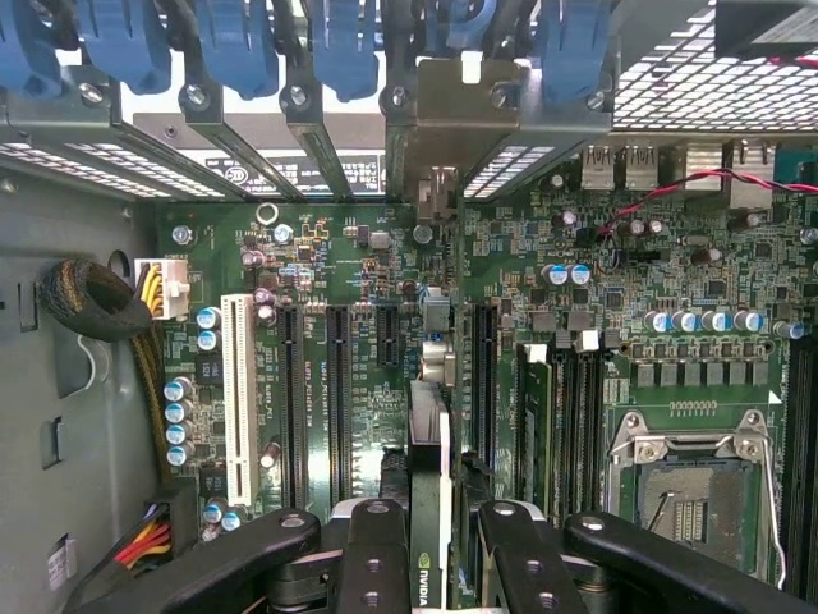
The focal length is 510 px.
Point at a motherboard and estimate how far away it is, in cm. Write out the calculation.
Pixel: (609, 370)
Edges: (168, 409), (789, 364)
Size in the image = √((789 - 168)² + (409 - 364)²) = 623 px
Physical size ≈ 27.0 cm
Distance from the camera = focal length × physical size / size in the image = 510 × 27.0 / 623 = 22.1 cm
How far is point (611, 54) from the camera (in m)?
0.102
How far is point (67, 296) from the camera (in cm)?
14.6
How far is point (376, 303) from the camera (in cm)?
21.4
